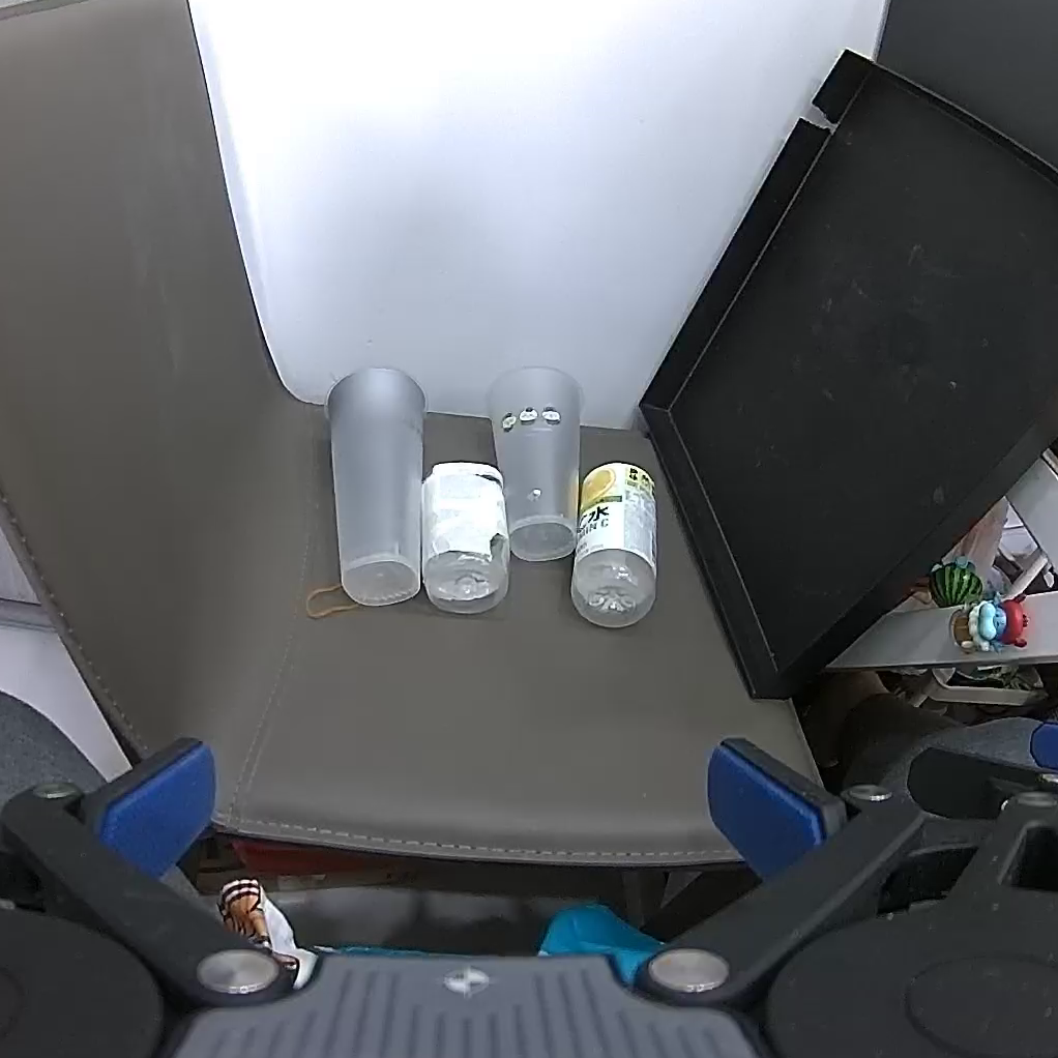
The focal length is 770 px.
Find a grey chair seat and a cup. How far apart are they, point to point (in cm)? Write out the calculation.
Grey chair seat: at (43, 145), depth ~ 26.8 cm
Cup: at (532, 402), depth ~ 61.6 cm
Gap in the image plane ~ 24.9 cm
Depth gap = 61.6 - 26.8 = 34.8 cm
Total distance = sqrt(gap in the image plane**2 + depth gap**2) = sqrt(24.9**2 + 34.8**2) = 42.8 cm
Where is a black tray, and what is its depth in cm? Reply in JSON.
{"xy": [917, 303], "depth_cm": 45.1}
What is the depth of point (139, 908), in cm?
6.8
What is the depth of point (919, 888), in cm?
8.0
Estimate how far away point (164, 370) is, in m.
0.419
